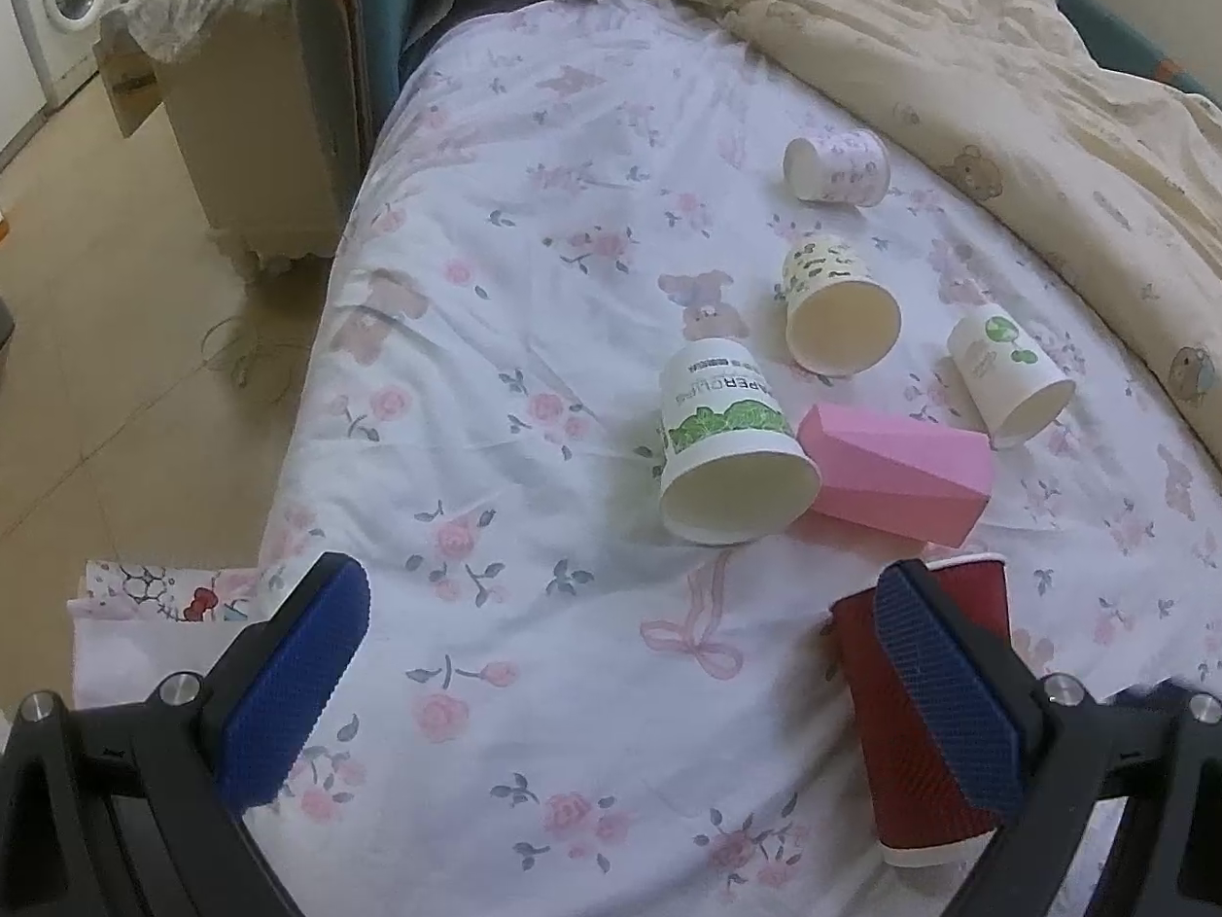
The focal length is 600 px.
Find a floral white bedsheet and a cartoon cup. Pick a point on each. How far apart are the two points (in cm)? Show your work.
Floral white bedsheet: pixel (576, 790), depth ≈ 19.5 cm
Cartoon cup: pixel (738, 474), depth ≈ 24.1 cm
Difference across the image ≈ 13.8 cm
Depth difference = 24.1 - 19.5 = 4.6 cm
Total distance = √(difference across the image² + depth difference²) = √(13.8² + 4.6²) = 14.5 cm
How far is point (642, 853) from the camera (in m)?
0.182
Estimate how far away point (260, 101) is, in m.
0.586
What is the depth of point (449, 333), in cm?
31.1
